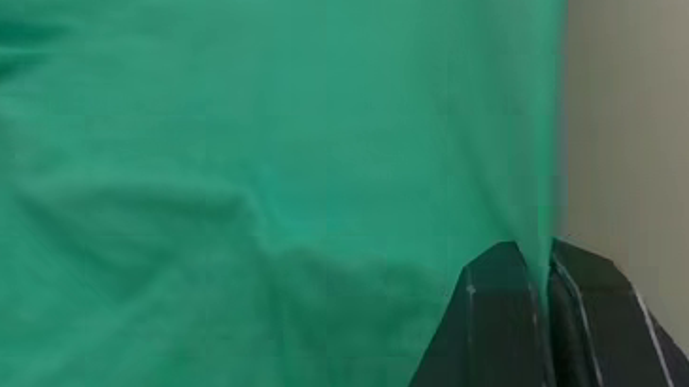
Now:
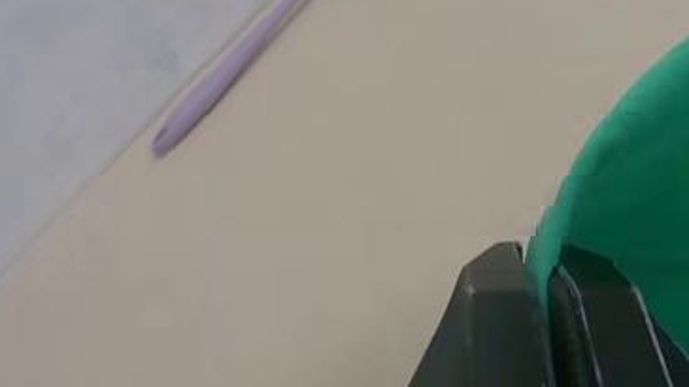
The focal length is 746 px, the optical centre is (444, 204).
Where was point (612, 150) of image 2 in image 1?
moved
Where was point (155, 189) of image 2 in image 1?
out of view
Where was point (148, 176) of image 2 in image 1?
out of view
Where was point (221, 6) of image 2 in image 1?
out of view
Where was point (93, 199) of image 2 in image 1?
out of view
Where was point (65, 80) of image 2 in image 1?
out of view
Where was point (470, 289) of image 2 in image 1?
on the gripper
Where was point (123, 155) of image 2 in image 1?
out of view
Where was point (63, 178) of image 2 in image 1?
out of view
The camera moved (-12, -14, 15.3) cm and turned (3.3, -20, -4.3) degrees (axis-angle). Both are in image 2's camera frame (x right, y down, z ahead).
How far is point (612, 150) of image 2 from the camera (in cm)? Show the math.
In image 1: it moved, so can't triangulate
Estimated depth ≈ 7.9 cm
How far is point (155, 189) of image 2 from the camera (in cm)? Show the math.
In image 1: out of view, so can't triangulate
Estimated depth ≈ 46.9 cm
